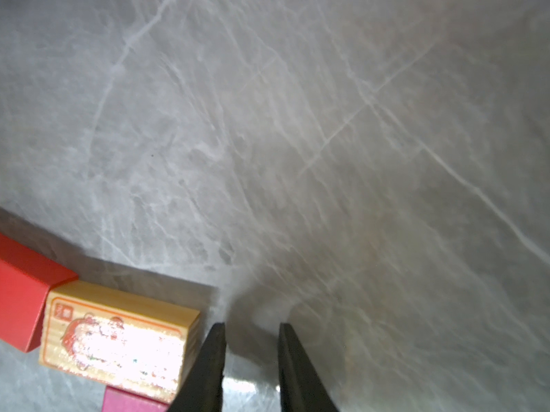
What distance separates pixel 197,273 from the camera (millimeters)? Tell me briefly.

Pixel 197,273 sits about 100 mm away.

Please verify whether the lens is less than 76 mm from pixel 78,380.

no

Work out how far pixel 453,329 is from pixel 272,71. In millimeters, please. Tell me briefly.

I'd say 123 mm.

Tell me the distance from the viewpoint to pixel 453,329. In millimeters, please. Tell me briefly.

100 mm from the camera.

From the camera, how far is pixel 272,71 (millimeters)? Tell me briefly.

It's 99 mm away.

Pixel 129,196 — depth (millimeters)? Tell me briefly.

It's 99 mm away.

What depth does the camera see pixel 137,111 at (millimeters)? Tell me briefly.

Roughly 99 mm from the viewpoint.

